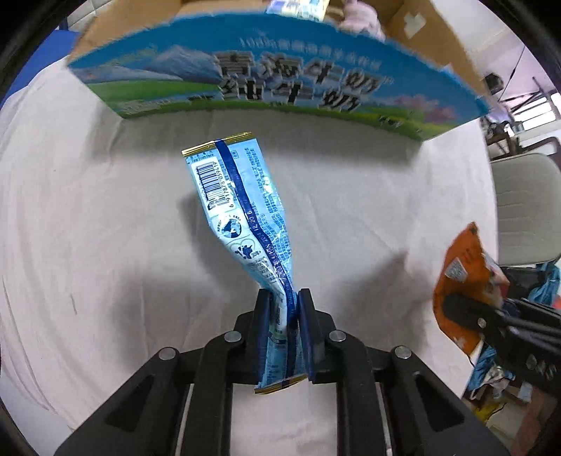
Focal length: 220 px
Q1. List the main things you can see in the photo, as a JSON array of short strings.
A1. ["long blue and white packet", "open cardboard box", "orange packet", "white cloth", "black gripper fingers", "chair"]

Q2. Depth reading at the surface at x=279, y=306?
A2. Depth: 101 mm.

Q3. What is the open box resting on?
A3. The open box is resting on a surface covered with a white cloth.

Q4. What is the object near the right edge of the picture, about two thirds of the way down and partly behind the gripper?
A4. It is a shiny orange packet with a small white label on it.

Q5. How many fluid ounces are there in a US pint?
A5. 16 fluid ounces

